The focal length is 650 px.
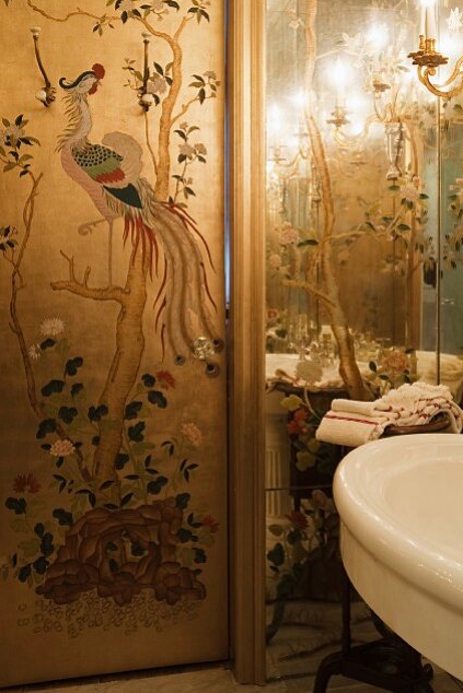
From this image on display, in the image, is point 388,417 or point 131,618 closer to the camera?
point 388,417

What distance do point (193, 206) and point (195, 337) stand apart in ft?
1.32

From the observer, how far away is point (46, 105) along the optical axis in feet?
6.14

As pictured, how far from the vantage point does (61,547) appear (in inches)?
80.6

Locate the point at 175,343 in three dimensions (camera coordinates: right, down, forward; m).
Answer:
(-0.17, -0.01, 2.03)

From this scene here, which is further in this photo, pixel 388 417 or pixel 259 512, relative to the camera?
pixel 259 512

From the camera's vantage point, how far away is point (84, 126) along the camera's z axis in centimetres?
190

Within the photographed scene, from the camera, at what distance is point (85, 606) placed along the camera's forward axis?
6.81 ft

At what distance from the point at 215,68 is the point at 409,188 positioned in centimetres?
70

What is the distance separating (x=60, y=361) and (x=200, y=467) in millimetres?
540

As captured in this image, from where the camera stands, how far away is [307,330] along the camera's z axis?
196 cm

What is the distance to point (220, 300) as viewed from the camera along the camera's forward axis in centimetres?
202

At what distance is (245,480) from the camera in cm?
198

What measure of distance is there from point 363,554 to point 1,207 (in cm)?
140

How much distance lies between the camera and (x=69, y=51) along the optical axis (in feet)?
6.10

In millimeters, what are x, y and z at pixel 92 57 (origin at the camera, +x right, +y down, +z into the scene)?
(-409, -854, 1871)

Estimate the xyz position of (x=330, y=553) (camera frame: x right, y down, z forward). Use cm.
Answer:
(30, 63, 205)

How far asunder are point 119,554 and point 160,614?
229mm

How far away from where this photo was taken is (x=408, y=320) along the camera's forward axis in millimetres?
1977

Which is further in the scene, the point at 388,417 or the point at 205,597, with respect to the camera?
the point at 205,597

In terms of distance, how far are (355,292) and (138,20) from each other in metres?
1.04
